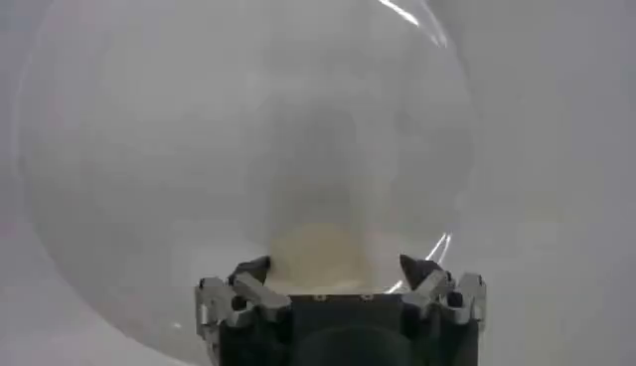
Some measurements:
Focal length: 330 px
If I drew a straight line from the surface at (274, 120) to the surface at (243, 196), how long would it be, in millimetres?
60 mm
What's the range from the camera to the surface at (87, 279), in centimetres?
21.5 cm
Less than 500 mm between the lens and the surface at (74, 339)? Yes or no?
Yes
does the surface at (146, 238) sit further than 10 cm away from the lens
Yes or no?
Yes
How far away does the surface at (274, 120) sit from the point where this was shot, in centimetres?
24.0 cm
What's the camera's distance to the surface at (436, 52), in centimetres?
24.3 cm
